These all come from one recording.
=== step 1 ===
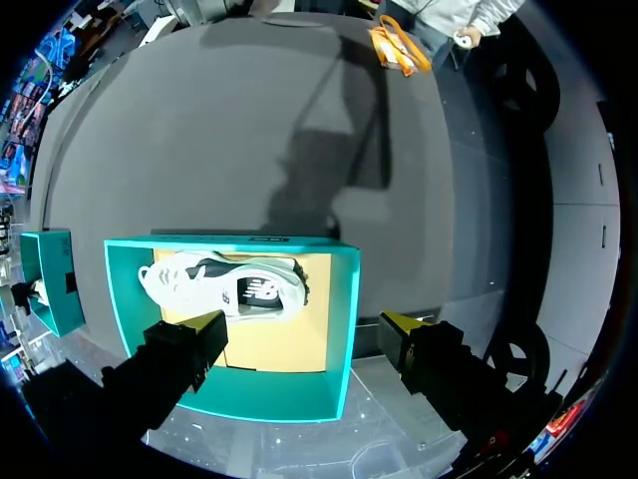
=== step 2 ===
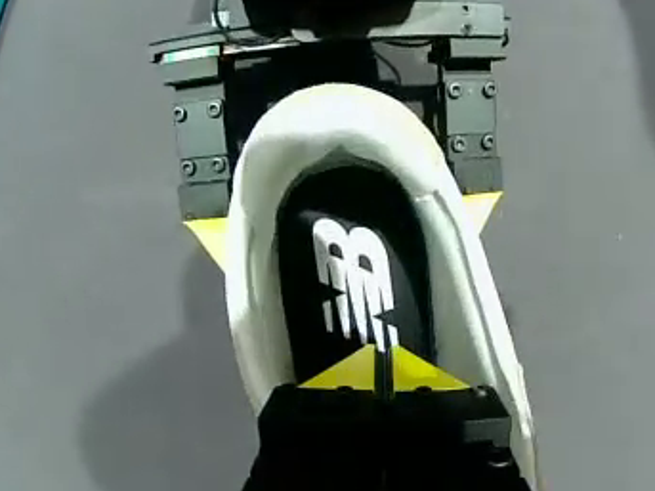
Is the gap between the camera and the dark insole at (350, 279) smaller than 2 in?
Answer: No
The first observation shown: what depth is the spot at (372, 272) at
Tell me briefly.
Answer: It's 15.3 in away.
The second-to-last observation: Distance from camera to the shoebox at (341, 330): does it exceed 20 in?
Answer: No
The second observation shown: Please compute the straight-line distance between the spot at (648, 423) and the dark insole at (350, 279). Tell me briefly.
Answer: Around 9.3 in, point to point.
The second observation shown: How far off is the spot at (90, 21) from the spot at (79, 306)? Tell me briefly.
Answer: It comes to 6.9 in.
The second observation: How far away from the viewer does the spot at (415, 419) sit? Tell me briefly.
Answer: It's about 3.1 in away.
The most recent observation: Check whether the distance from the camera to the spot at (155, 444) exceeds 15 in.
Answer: No
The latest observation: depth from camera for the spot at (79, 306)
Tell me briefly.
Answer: That's 7.9 in.
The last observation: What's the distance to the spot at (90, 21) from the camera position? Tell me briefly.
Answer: The spot at (90, 21) sits about 8.0 in away.
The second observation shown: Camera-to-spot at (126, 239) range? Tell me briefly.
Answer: About 7.9 in from the camera.
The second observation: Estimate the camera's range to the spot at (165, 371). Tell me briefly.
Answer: Approximately 7.8 in.
